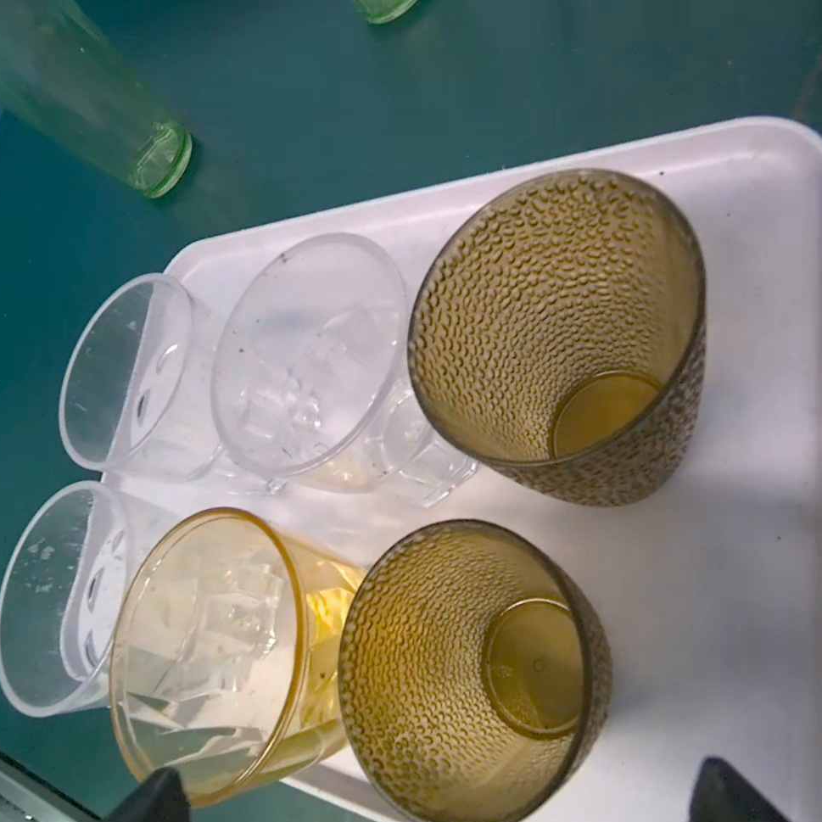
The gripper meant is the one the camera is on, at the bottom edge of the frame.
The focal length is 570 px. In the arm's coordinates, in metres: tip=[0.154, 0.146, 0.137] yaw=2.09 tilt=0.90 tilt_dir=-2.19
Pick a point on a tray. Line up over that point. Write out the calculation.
Tray: pixel (707, 570)
Spot straight below the gripper: (591, 749)
Gap right in the picture ≈ 0.045 m
Gap up in the picture ≈ 0.056 m
Picture right, in the arm's axes = (cos(yaw), sin(yaw)) = (cos(2.09), sin(2.09)) = (-0.496, 0.868)
Picture up, in the arm's axes = (-sin(yaw), cos(yaw)) = (-0.868, -0.496)
Move = gap right × picture right + gap up × picture up = 0.045 × (-0.496, 0.868) + 0.056 × (-0.868, -0.496) = (-0.071, 0.011) m
Goal = tip + move = (0.154, 0.146) + (-0.071, 0.011) = (0.083, 0.157) m
Length of the move = √((-0.071)² + 0.011²) = 0.072 m
Lined up before the move (within 0.02 m)? 0.072 ≥ 0.02, so no
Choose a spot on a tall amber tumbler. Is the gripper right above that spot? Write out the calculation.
Tall amber tumbler: pixel (560, 305)
Spot straight below the gripper: (591, 749)
Gap right in the picture ≈ 0.012 m (measured parallel to the ground, though from here the point appears left of the landing spot)
Gap up in the picture ≈ 0.135 m
Picture right, in the arm's axes = (cos(yaw), sin(yaw)) = (cos(2.09), sin(2.09)) = (-0.496, 0.868)
Picture up, in the arm's axes = (-sin(yaw), cos(yaw)) = (-0.868, -0.496)
Move = gap right × picture right + gap up × picture up = 0.012 × (-0.496, 0.868) + 0.135 × (-0.868, -0.496) = (-0.123, -0.057) m
Goal = tip + move = (0.154, 0.146) + (-0.123, -0.057) = (0.031, 0.089) m
Length of the move = √((-0.123)² + (-0.057)²) = 0.136 m
Lined up (within 0.02 m)? 0.136 ≥ 0.02, so no
